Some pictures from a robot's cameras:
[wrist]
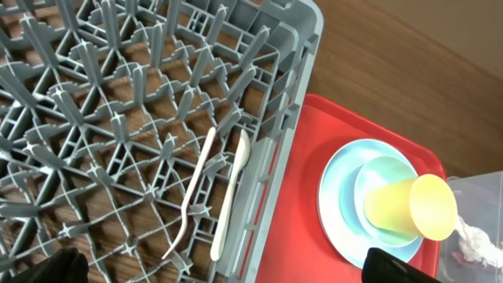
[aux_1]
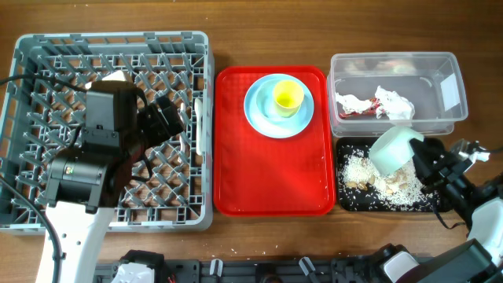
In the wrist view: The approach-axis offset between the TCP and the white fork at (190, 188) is 0.211 metres.
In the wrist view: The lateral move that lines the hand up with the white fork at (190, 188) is 0.039 metres to the left.
